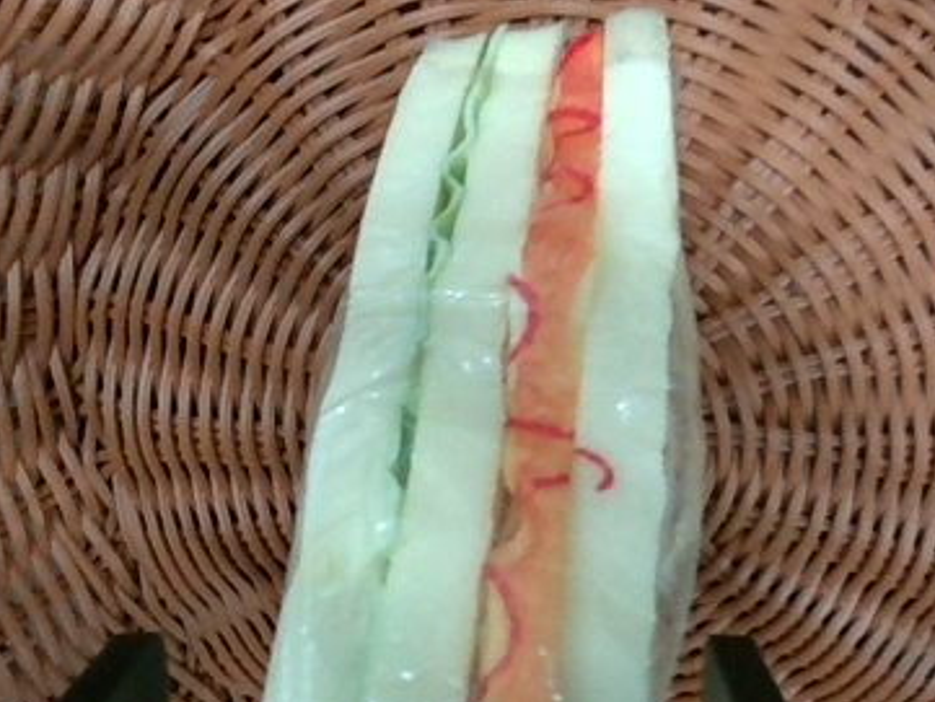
The axial distance from the jaws to the round reddish-brown wicker basket at 73,221 is 6.1cm.
The lateral and vertical move bringing the gripper in line with the sandwich at 511,483 is 1.1cm right and 3.7cm up.
For pointing at the round reddish-brown wicker basket at 73,221, the required shift in the wrist image is up.
To be in line with the round reddish-brown wicker basket at 73,221, the fingertips should slide 8.2cm left.
